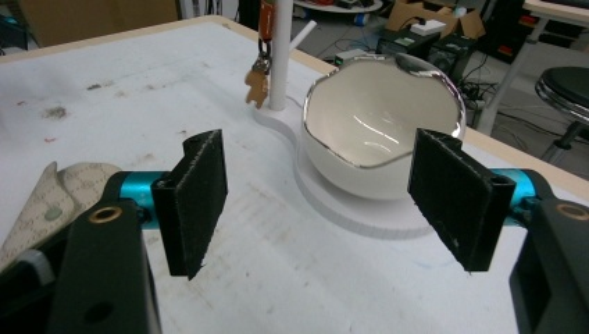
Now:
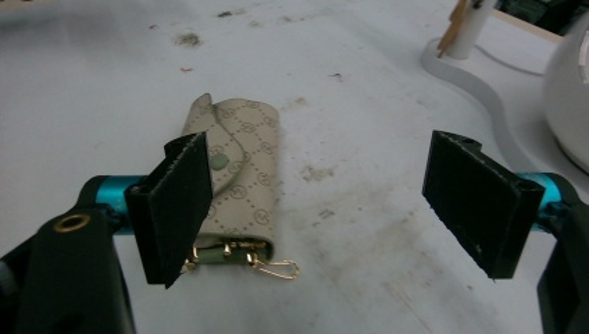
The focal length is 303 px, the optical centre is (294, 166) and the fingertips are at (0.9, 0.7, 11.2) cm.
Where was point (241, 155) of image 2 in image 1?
[72, 207]
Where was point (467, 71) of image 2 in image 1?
[279, 120]
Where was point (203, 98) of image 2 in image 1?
[51, 165]
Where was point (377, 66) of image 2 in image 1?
[217, 121]
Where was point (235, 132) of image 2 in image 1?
[74, 190]
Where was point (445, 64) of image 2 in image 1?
[264, 115]
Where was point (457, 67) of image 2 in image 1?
[272, 117]
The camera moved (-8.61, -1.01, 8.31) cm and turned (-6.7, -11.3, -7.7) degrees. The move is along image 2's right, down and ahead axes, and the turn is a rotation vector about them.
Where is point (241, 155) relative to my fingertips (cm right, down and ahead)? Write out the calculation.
Match in image 1: (72, 207)
Lens distortion: small
Corrected for the turn = (72, 207) rotated by (6.7, 11.3, 7.7) degrees = (153, 146)
Disparity in x = 153 − 241 = -88 px
Pixels from centre = 153 − 294 = -141 px
Depth = (focal length × move right − pixels from centre × move ahead) / disparity = (303 × (-8.61) − (-141) × 8.31) / (-88) = (-2608.83 − (-1171.71)) / (-88) = -1437.12 / (-88) = 16.3 cm
Right of the camera = (x − centre x) × depth / focal length = (241 − 294) × 16.3 / 303 = -2.9 cm
Down from the camera = (y − centre y) × depth / focal length = (155 − 166) × 16.3 / 303 = -0.6 cm
Offset = (right, down, depth) − fingertips = (-2.9, -0.6, 16.3) − (0.9, 0.7, 11.2) = (-3.8, -1.3, 5.1) cm
If I closed now, would that point be between the fingertips? no
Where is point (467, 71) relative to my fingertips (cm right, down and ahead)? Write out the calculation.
Match in image 1: (279, 120)
Lens distortion: small
Corrected for the turn = (279, 120) rotated by (6.7, 11.3, 7.7) degrees = (348, 85)
Disparity in x = 348 − 467 = -119 px
Pixels from centre = 348 − 294 = 54 px
Depth = (focal length × move right − pixels from centre × move ahead) / disparity = (303 × (-8.61) − 54 × 8.31) / (-119) = (-2608.83 − 448.74) / (-119) = -3057.57 / (-119) = 25.7 cm
Right of the camera ≈ 14.9 cm
Down from the camera ≈ -8.1 cm
Offset = (right, down, depth) − fingertips = (14.9, -8.1, 25.7) − (0.9, 0.7, 11.2) = (14.0, -8.8, 14.5) cm
If I closed now, would that point be between the fingertips? no
